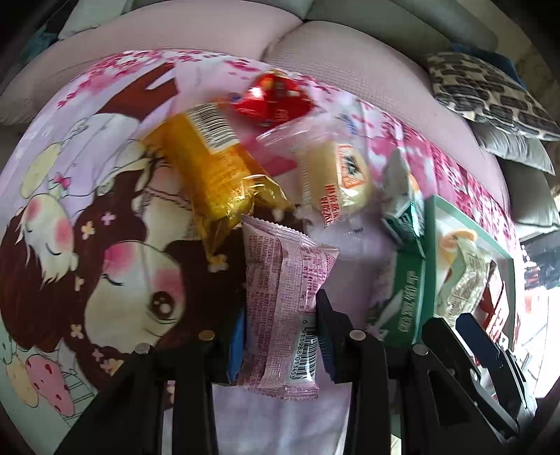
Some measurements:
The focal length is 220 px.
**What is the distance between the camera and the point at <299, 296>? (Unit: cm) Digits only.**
10.3

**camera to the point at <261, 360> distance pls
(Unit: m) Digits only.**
0.098

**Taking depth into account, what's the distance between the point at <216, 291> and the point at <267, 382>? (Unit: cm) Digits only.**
6.4

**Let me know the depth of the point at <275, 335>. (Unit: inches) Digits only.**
3.9

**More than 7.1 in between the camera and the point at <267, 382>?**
No

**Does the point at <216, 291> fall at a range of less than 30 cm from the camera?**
Yes

